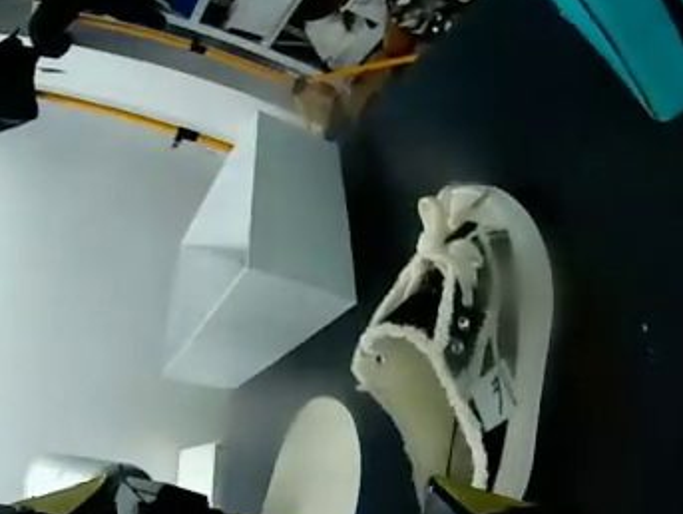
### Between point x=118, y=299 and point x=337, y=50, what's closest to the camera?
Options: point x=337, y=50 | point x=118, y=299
point x=118, y=299

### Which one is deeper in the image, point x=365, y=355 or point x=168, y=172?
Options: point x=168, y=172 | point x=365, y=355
point x=168, y=172

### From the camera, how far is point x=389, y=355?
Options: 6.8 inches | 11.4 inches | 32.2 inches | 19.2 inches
11.4 inches

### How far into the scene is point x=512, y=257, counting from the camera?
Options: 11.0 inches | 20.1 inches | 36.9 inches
11.0 inches

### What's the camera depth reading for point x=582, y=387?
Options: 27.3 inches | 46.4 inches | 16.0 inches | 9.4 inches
9.4 inches

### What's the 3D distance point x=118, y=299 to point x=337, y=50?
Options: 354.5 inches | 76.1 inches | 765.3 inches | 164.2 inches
76.1 inches

